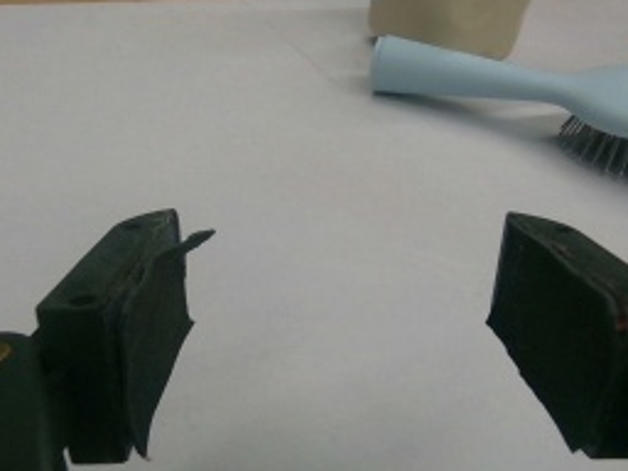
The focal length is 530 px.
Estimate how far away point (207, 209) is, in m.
0.218
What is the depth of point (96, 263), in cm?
8.6
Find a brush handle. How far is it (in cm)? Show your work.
Pixel: (415, 69)
Opposite edges: (374, 64), (570, 77)
Size in the image = √((570 − 374)² + (77 − 64)²) = 196 px
Real size ≈ 10.2 cm
Distance from the camera = focal length × real size ÷ size in the image = 530 × 10.2 ÷ 196 = 27.6 cm
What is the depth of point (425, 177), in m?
0.253
